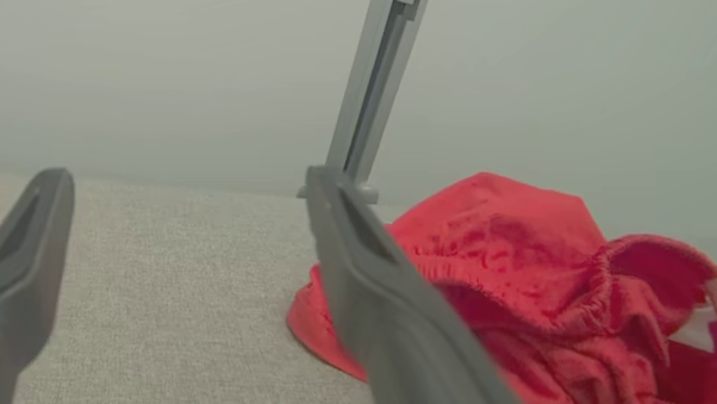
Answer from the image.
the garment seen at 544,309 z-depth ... 29.1 cm
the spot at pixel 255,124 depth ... 72.4 cm
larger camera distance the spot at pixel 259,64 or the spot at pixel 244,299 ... the spot at pixel 259,64
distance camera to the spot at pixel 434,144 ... 84.1 cm
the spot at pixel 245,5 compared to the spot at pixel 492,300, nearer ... the spot at pixel 492,300
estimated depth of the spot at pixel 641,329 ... 29.1 cm
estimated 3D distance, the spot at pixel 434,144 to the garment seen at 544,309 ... 56.4 cm
